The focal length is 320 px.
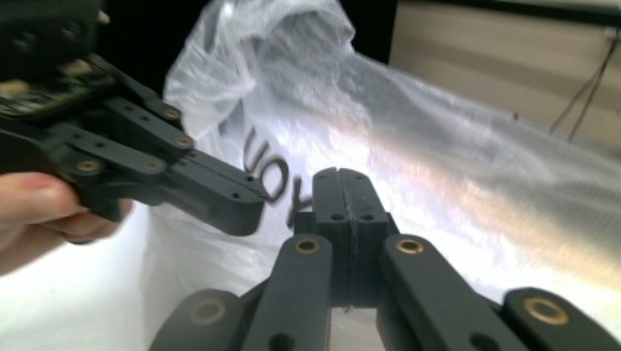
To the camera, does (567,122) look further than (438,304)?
Yes

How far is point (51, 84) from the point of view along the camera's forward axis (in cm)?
14.5

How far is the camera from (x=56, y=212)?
5.10 inches

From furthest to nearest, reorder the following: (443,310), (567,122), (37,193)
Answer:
(567,122) → (37,193) → (443,310)

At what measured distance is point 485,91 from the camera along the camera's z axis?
4.291ft

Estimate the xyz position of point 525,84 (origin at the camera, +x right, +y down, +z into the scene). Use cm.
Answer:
(81.3, -34.5, 119.4)

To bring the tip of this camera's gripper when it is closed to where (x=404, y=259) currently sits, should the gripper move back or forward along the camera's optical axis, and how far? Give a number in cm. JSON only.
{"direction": "back", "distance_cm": 4.8}

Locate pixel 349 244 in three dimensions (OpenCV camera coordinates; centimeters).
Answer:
(1.0, 1.8, 8.0)

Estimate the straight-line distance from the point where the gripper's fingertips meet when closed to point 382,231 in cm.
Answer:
3.5

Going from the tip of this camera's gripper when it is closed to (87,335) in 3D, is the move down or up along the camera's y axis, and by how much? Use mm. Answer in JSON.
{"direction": "down", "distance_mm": 149}

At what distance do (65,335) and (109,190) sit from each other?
0.27 meters

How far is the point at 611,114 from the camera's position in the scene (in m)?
1.06

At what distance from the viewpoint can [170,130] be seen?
15.6cm

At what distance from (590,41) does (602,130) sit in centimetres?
30.7

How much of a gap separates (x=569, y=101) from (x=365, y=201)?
4.582ft

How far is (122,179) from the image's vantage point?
0.14m

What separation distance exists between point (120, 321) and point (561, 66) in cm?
141.2

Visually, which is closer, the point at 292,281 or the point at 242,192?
the point at 292,281

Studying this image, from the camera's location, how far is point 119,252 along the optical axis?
0.38 m

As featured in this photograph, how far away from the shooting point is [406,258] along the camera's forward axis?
65mm

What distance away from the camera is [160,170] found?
13.8 centimetres

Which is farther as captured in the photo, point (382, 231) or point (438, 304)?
point (382, 231)

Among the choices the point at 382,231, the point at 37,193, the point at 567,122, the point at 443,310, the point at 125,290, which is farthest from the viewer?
the point at 567,122

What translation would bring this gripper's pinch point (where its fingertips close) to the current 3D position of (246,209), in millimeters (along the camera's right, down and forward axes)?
(-37, 9, 29)

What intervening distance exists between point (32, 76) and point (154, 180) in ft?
0.24

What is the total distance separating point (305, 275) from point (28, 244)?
0.20 metres

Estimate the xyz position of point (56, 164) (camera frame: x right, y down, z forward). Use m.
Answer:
(-0.100, -0.004, 0.125)
